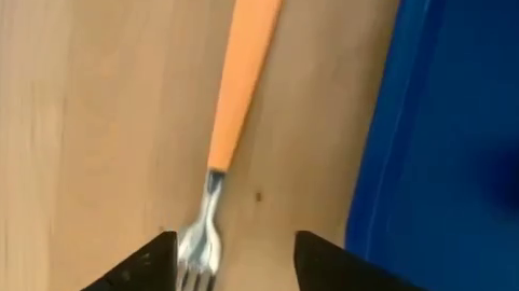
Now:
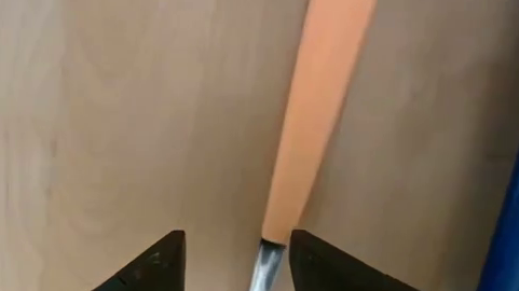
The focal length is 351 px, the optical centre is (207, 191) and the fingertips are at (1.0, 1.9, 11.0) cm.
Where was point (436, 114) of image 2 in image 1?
[331, 82]
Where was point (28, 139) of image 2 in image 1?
[47, 100]
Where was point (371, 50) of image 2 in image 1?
[283, 36]
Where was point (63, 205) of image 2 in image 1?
[71, 146]
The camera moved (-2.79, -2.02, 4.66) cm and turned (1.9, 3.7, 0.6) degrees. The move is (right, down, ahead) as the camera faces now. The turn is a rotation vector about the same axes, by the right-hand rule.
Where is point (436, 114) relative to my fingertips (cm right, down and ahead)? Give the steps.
In image 1: (331, 82)
Lens distortion: small
Without the rotation = (331, 82) rotated by (-1.9, -3.7, -0.6) degrees = (304, 96)
Disparity in x = 304 - 436 = -132 px
Pixels from centre = 304 - 207 = 97 px
Depth = (focal length × move right - pixels from centre × move ahead) / disparity = (351 × (-2.79) - 97 × 4.66) / (-132) = (-979.29 - 452.02) / (-132) = -1431.31 / (-132) = 10.8 cm
Right of the camera = (x - centre x) × depth / focal length = (436 - 207) × 10.8 / 351 = 7.0 cm
Down from the camera = (y - centre y) × depth / focal length = (114 - 191) × 10.8 / 351 = -2.4 cm
From the fingertips = (right, down, depth) - fingertips = (7.0, -2.4, 10.8) - (1.0, 1.9, 11.0) = (6.0, -4.3, -0.2) cm
Is that point where the fingertips would close? no
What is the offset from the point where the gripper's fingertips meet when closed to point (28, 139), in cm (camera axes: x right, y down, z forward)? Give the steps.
In image 1: (47, 100)
Lens distortion: small
Without the rotation = (47, 100) rotated by (-1.9, -3.7, -0.6) degrees = (19, 111)
Disparity in y = 111 - 139 = -28 px
Pixels from centre = 111 - 191 = -80 px
Depth = (focal length × move down - pixels from centre × move ahead) / disparity = (351 × (-2.02) - (-80) × 4.66) / (-28) = (-709.02 - (-372.8)) / (-28) = -336.22 / (-28) = 12.0 cm
Right of the camera = (x - centre x) × depth / focal length = (28 - 207) × 12.0 / 351 = -6.1 cm
Down from the camera = (y - centre y) × depth / focal length = (139 - 191) × 12.0 / 351 = -1.8 cm
From the fingertips = (right, down, depth) - fingertips = (-6.1, -1.8, 12.0) - (1.0, 1.9, 11.0) = (-7.1, -3.7, 1.0) cm
Is that point where the fingertips would close? no
